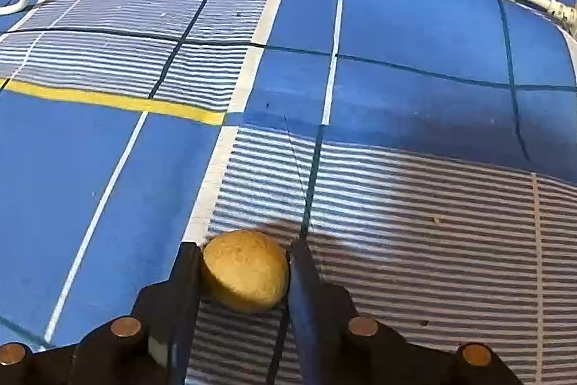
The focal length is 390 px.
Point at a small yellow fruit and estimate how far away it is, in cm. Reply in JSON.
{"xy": [245, 268], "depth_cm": 10.3}
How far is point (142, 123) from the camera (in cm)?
16.2
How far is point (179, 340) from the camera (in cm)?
7.4
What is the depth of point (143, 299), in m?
0.086
